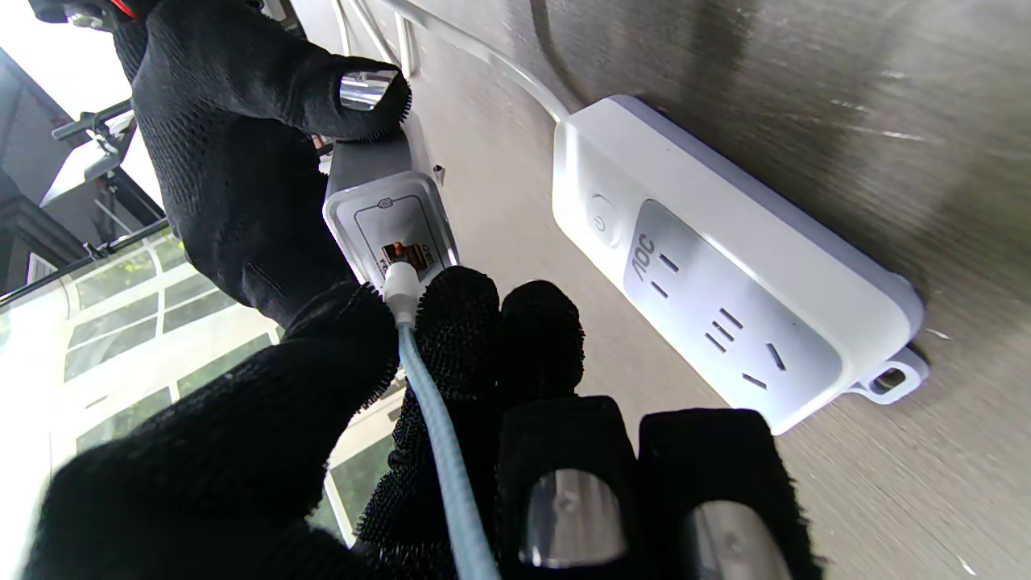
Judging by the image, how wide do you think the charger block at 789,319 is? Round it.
5 cm.
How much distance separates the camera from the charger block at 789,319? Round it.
10 cm.
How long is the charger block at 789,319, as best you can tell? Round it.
12 cm.
